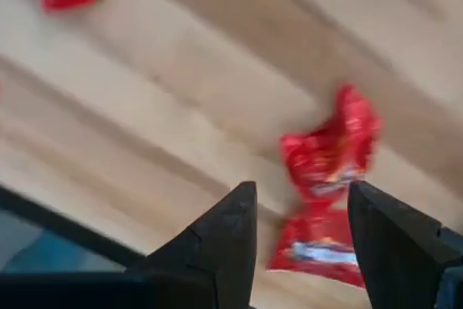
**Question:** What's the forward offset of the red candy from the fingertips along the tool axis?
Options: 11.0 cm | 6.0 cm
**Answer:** 11.0 cm

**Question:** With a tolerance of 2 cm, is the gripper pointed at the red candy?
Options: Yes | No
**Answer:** No

